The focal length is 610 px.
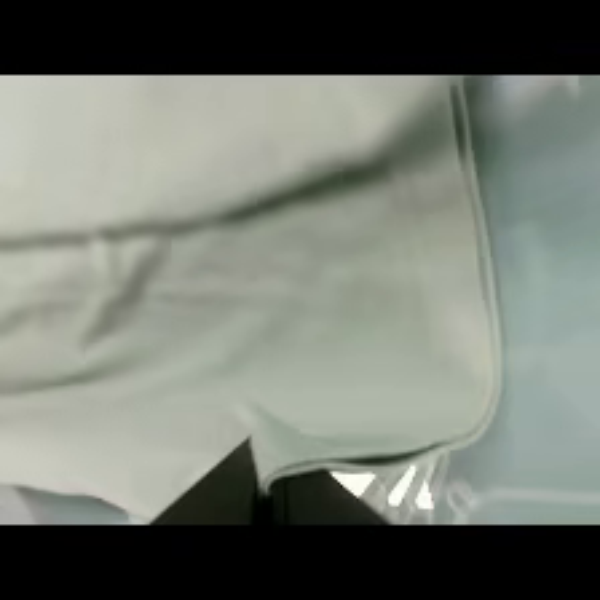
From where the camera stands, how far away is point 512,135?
0.158 metres

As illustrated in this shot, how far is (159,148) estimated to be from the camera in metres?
0.237

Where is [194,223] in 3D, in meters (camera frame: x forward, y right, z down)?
(0.244, -0.026, -0.044)

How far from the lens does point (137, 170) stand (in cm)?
24.9

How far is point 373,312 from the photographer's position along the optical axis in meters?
0.215

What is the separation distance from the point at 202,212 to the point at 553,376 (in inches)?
5.38

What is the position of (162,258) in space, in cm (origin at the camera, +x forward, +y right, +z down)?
(26.5, -4.2, -3.2)

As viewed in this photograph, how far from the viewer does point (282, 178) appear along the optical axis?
0.209m

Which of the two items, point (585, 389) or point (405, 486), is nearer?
point (585, 389)

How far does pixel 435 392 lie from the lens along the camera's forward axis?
0.215 meters

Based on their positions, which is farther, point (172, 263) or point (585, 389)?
point (172, 263)

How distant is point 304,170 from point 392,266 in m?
0.043

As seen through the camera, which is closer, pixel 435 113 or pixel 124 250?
pixel 435 113

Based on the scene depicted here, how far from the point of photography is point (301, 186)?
0.206m

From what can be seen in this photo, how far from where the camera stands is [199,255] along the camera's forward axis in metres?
0.251

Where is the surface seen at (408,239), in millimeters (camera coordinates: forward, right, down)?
(195, 47, -30)

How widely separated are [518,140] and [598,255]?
36 millimetres

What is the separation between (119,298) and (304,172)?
0.419 ft

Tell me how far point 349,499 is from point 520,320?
0.080 meters

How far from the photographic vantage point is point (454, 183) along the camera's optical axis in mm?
177

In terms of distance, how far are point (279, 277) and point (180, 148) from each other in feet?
0.200
